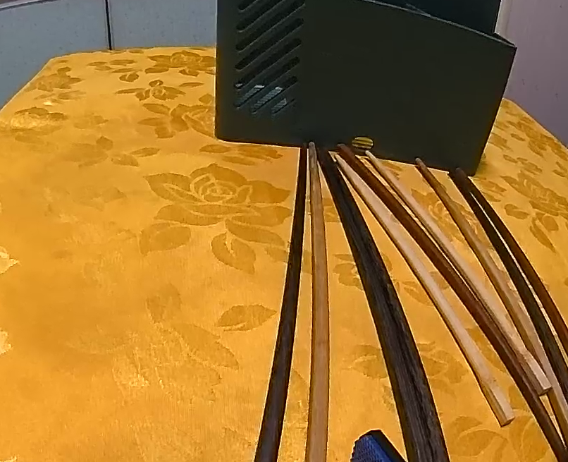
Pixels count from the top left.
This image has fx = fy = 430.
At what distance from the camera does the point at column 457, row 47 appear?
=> I'd say 27.1 centimetres.
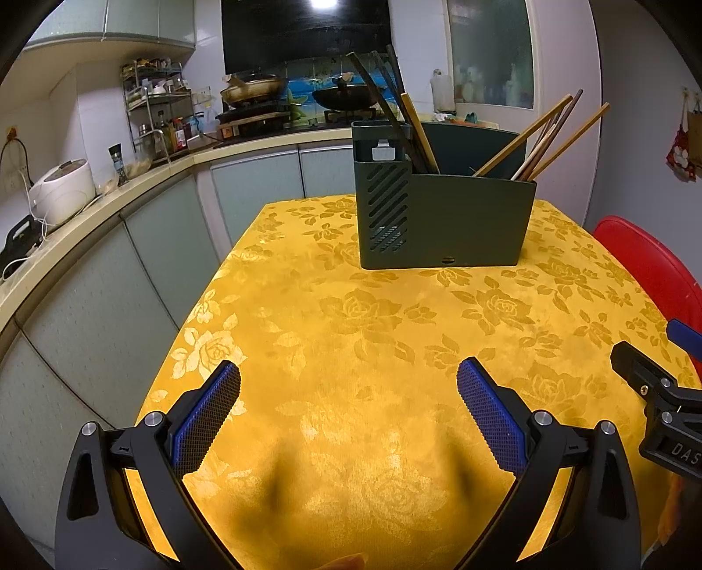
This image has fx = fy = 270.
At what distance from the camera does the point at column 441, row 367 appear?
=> I'd say 20.2 centimetres.
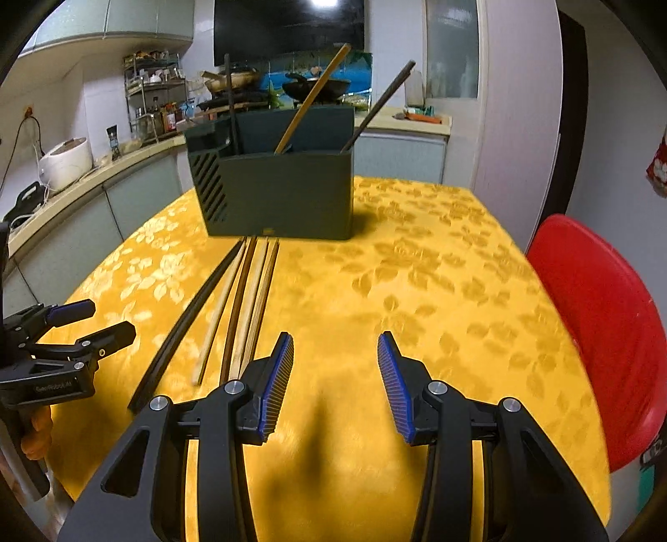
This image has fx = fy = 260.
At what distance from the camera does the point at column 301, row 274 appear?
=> I'd say 27.1 centimetres.
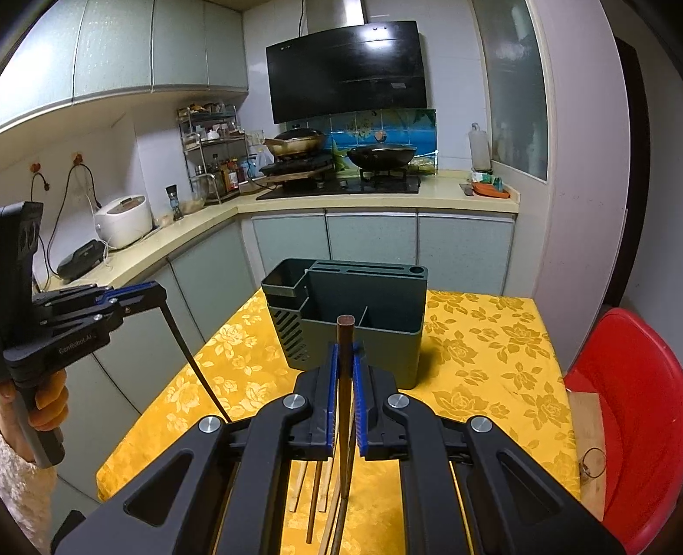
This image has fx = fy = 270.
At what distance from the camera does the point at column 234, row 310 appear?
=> I'd say 120.9 centimetres.
